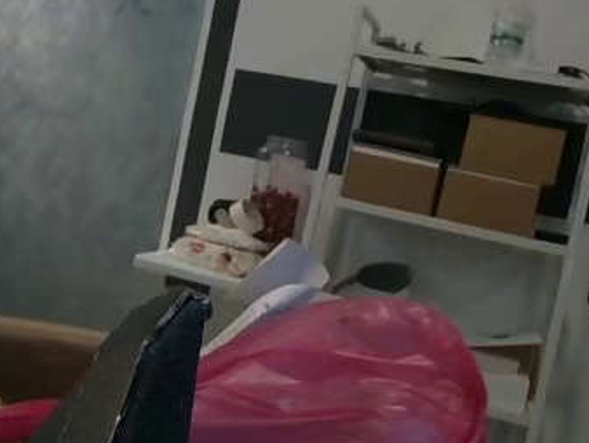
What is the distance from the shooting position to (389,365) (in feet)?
0.850

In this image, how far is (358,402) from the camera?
25.0 centimetres

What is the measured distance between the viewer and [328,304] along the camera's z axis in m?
0.285

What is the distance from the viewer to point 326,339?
27.2 cm

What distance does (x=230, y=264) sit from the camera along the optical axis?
1.602 m

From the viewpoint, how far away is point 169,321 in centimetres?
9.5

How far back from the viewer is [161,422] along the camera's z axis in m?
0.085

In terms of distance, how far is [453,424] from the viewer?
0.775 feet

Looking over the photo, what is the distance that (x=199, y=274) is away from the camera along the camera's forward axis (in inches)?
60.54
